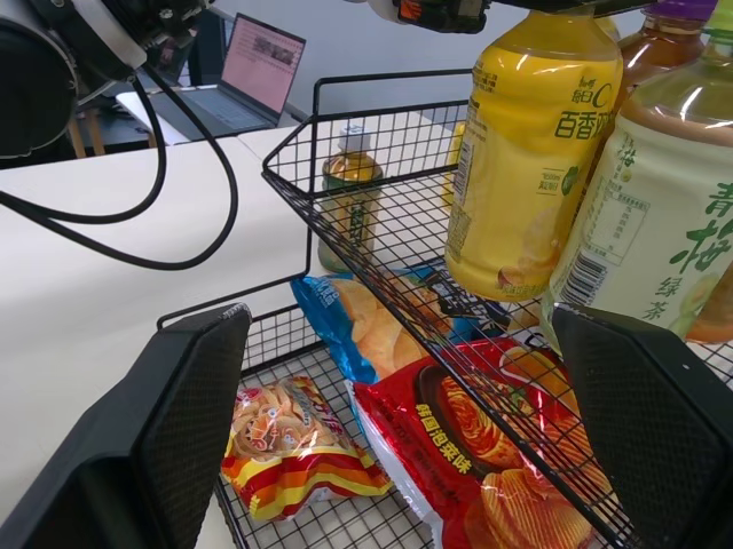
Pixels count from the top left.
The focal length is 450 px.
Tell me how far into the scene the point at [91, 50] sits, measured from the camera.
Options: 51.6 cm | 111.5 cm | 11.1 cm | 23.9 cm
23.9 cm
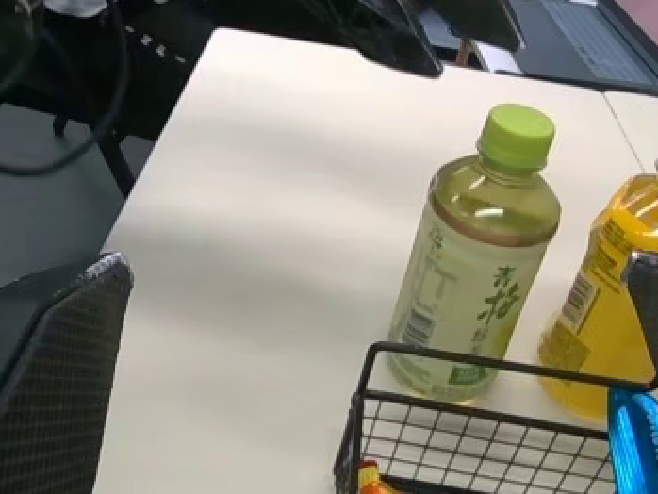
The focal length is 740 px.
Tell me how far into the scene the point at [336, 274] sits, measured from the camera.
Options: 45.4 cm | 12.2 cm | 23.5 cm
45.4 cm
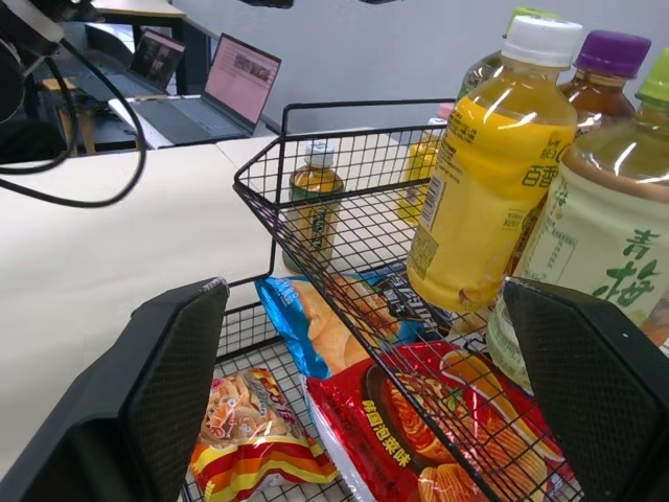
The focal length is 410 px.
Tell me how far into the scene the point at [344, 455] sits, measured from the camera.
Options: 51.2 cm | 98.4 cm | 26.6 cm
26.6 cm
